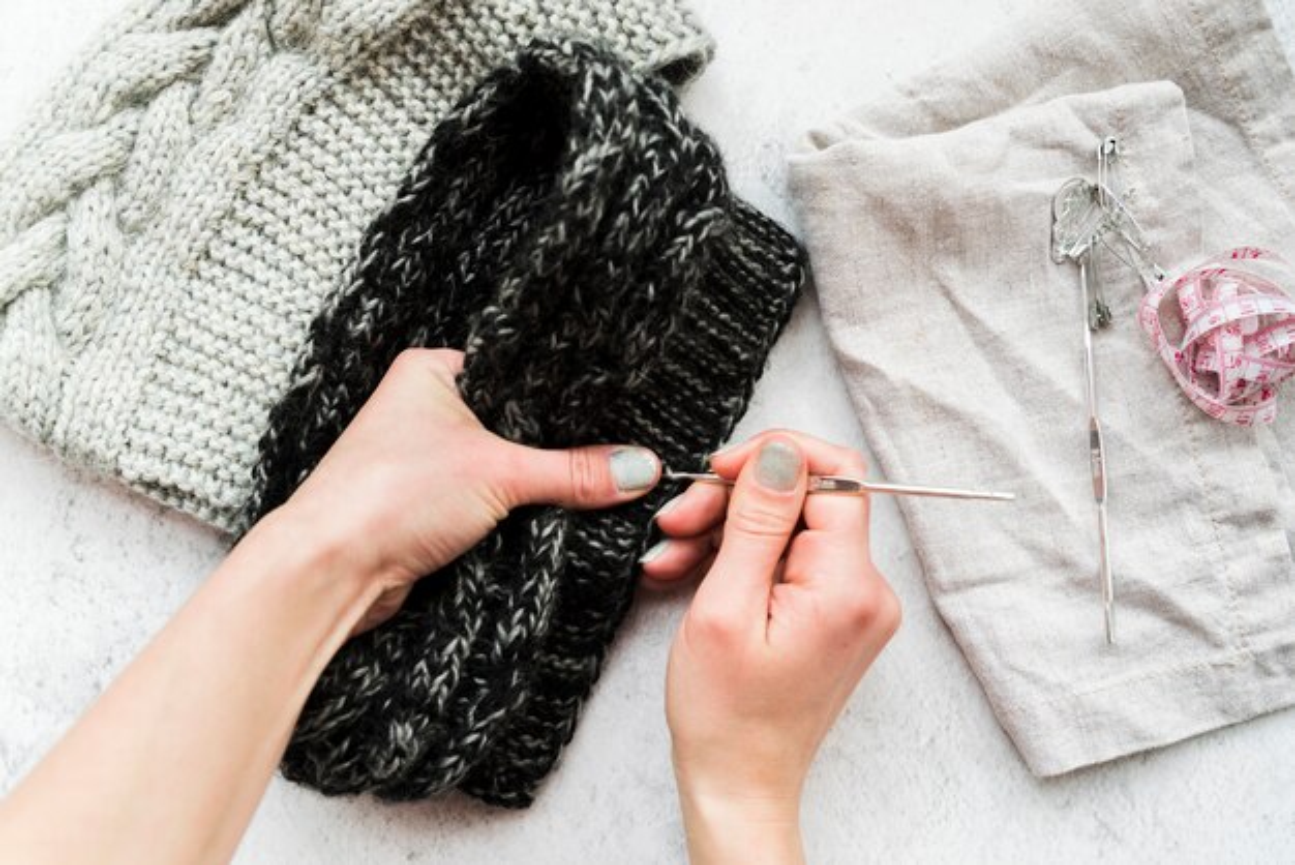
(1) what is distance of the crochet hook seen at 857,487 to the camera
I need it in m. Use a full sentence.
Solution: The z-distance from the camera to the crochet hook seen at 857,487 is 0.543 m.
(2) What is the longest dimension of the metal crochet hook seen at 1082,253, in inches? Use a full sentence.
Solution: Judging from the image, the metal crochet hook seen at 1082,253 is about 6.6 in long.
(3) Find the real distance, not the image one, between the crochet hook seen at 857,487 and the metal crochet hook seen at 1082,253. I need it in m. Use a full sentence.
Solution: The distance separating the crochet hook seen at 857,487 and the metal crochet hook seen at 1082,253 is roughly 0.131 m.
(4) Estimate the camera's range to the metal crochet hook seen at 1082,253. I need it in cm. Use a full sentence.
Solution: The metal crochet hook seen at 1082,253 is at a depth of 59.3 cm.
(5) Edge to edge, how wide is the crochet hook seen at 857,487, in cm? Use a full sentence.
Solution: The estimated width of the crochet hook seen at 857,487 is 0.4 cm.
